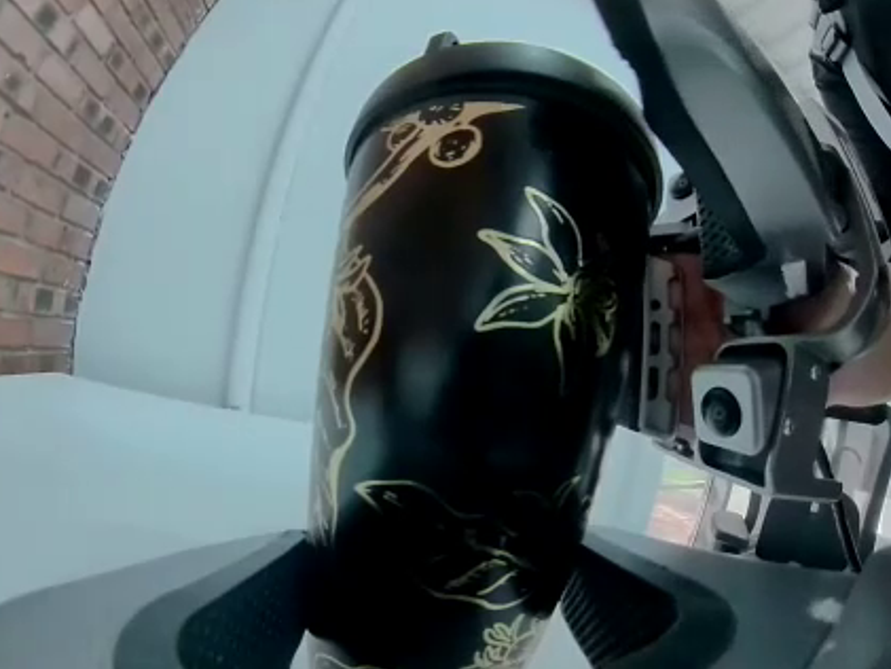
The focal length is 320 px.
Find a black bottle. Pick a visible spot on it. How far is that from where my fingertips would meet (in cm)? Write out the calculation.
Where the fingertips would meet: at (453, 523), depth ≈ 11.0 cm
Black bottle: at (468, 437), depth ≈ 6.9 cm
Ahead = object depth - fingertip depth = 6.9 - 11.0 = -4.1 cm
Right of the fingertips ≈ 0.0 cm
Down from the fingertips ≈ -4.0 cm
Total distance = sqrt(ahead^2 + right^2 + down^2) = sqrt((-4.1)^2 + 0.0^2 + (-4.0)^2) = 5.7 cm
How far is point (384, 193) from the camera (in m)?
0.072
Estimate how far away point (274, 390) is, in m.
0.540
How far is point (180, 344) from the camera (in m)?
0.495
